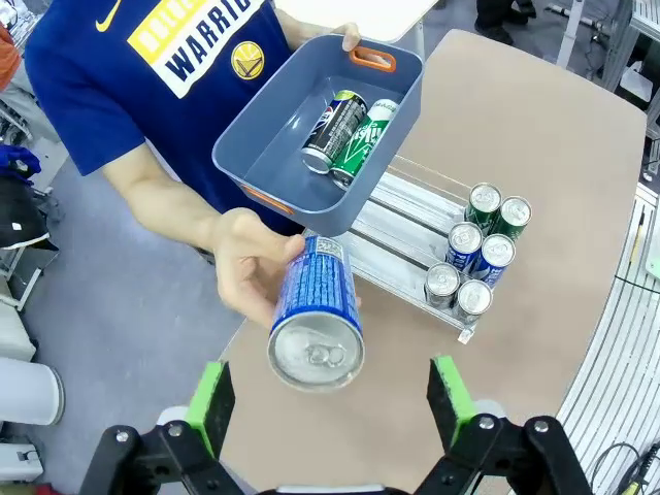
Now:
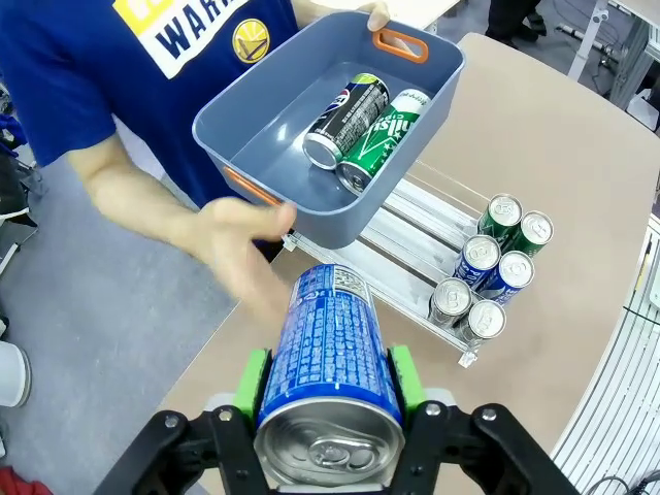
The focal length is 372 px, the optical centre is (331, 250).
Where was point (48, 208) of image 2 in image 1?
[67, 231]
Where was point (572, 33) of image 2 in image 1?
[562, 12]
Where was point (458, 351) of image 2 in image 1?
[456, 329]
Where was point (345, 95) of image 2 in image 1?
[330, 112]
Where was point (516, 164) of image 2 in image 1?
[500, 152]
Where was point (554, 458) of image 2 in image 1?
[561, 427]
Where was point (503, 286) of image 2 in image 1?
[488, 266]
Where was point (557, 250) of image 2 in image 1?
[542, 228]
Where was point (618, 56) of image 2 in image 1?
[608, 30]
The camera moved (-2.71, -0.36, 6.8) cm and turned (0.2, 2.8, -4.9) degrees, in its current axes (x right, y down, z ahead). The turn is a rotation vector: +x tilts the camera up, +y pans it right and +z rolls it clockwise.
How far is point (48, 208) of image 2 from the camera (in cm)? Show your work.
Same point in image 1: (67, 231)
Lens distortion: too large to triangulate
Depth ≈ 200.3 cm
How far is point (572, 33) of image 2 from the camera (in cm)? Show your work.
Same point in image 1: (562, 12)
Lens distortion: too large to triangulate
Depth ≈ 192.4 cm
